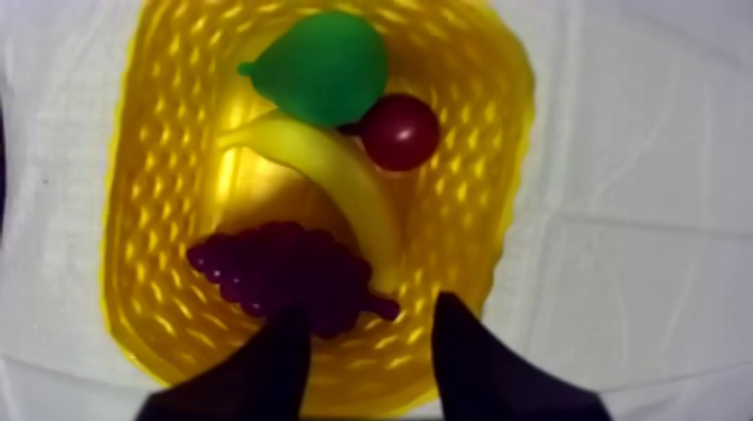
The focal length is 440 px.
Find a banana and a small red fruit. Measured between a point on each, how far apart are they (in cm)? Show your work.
Banana: pixel (335, 168), depth ≈ 24.1 cm
Small red fruit: pixel (400, 132), depth ≈ 23.8 cm
Difference in the image plane ≈ 4.1 cm
Depth difference = 24.1 − 23.8 = 0.3 cm
Total distance = √(difference in the image plane² + depth difference²) = √(4.1² + 0.3²) = 4.1 cm
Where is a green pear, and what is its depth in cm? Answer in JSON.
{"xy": [318, 64], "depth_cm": 20.7}
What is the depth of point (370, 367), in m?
0.224
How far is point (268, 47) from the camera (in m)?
0.233
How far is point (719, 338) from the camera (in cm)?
37.1
